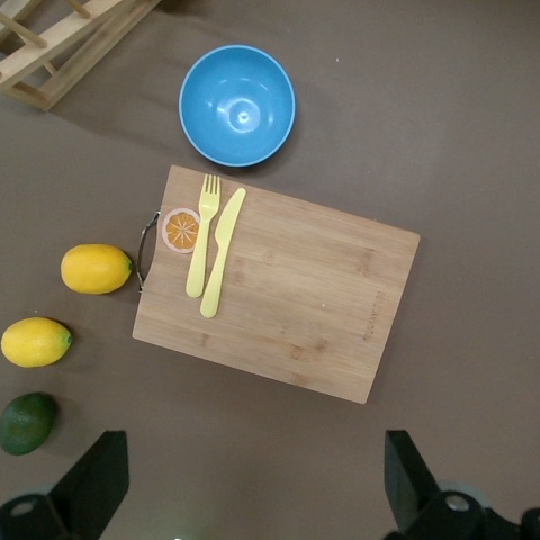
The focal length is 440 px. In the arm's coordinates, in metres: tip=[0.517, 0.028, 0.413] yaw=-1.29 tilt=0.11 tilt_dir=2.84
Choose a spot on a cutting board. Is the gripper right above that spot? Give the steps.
Cutting board: pixel (315, 278)
Going straight down, the gripper lands at: (296, 266)
Offset right in the picture ≈ 0.025 m
Offset up in the picture ≈ -0.015 m
Picture right, in the arm's axes = (cos(yaw), sin(yaw)) = (cos(-1.29), sin(-1.29)) = (0.277, -0.961)
Picture up, in the arm's axes = (-sin(yaw), cos(yaw)) = (0.961, 0.277)
Move = offset right × picture right + offset up × picture up = 0.025 × (0.277, -0.961) + (-0.015) × (0.961, 0.277) = (-0.007, -0.028) m
Goal = tip + move = (0.517, 0.028) + (-0.007, -0.028) = (0.510, 0.000) m
Length of the move = √((-0.007)² + (-0.028)²) = 0.029 m
Lined up (within 0.02 m)? 0.029 ≥ 0.02, so no
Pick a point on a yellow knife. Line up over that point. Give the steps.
Yellow knife: pixel (225, 227)
Going straight down, the gripper lands at: (296, 266)
Offset right in the picture ≈ -0.089 m
Offset up in the picture ≈ 0.051 m
Picture right, in the arm's axes = (cos(yaw), sin(yaw)) = (cos(-1.29), sin(-1.29)) = (0.277, -0.961)
Picture up, in the arm's axes = (-sin(yaw), cos(yaw)) = (0.961, 0.277)
Move = offset right × picture right + offset up × picture up = -0.089 × (0.277, -0.961) + 0.051 × (0.961, 0.277) = (0.024, 0.100) m
Goal = tip + move = (0.517, 0.028) + (0.024, 0.100) = (0.541, 0.128) m
Length of the move = √(0.024² + 0.100²) = 0.103 m
Already lined up (within 0.02 m)? 0.103 ≥ 0.02, so no
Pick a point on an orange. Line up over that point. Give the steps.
Orange: pixel (180, 225)
Going straight down, the gripper lands at: (296, 266)
Offset right in the picture ≈ -0.148 m
Offset up in the picture ≈ 0.054 m
Picture right, in the arm's axes = (cos(yaw), sin(yaw)) = (cos(-1.29), sin(-1.29)) = (0.277, -0.961)
Picture up, in the arm's axes = (-sin(yaw), cos(yaw)) = (0.961, 0.277)
Move = offset right × picture right + offset up × picture up = -0.148 × (0.277, -0.961) + 0.054 × (0.961, 0.277) = (0.011, 0.157) m
Goal = tip + move = (0.517, 0.028) + (0.011, 0.157) = (0.528, 0.185) m
Length of the move = √(0.011² + 0.157²) = 0.157 m
Already lined up (within 0.02 m)? 0.157 ≥ 0.02, so no
